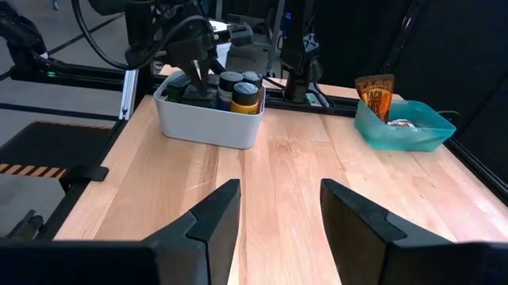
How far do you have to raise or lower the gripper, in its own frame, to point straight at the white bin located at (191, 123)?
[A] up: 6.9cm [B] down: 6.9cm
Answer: [B]
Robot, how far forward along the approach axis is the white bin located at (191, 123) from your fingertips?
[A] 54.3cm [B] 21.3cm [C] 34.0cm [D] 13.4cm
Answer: [C]
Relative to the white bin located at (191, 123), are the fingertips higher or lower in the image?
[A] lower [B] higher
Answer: [A]
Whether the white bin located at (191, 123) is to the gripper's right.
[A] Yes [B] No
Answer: [B]
